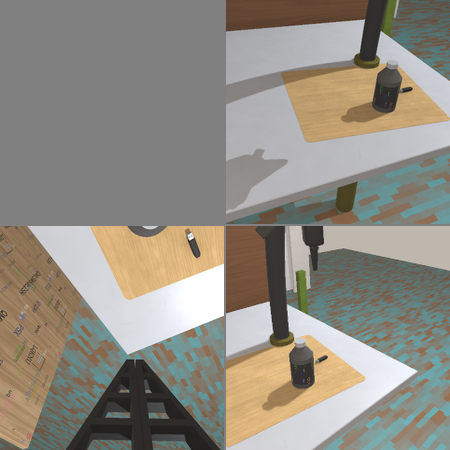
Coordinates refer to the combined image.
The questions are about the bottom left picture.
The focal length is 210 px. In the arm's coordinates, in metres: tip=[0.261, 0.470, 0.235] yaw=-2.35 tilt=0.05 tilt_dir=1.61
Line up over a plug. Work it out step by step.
Plug: at (194, 245)
Where the gripper would land: (129, 230)
Offset right in the image ≈ 0.117 m
Offset up in the image ≈ -0.021 m
Image right, in the arm's axes = (cos(yaw), sin(yaw)) = (cos(-2.35), sin(-2.35)) = (-0.703, -0.711)
Image up, in the arm's axes = (-sin(yaw), cos(yaw)) = (0.711, -0.703)
Move = offset right * image right + offset up * image up = 0.117 * (-0.703, -0.711) + (-0.021) * (0.711, -0.703) = (-0.097, -0.068) m
New position = tip + move = (0.261, 0.470) + (-0.097, -0.068) = (0.164, 0.402) m
Distance to move = sqrt((-0.097)^2 + (-0.068)^2) = 0.118 m
Lined up already (within 0.02 m)? 0.118 >= 0.02, so no
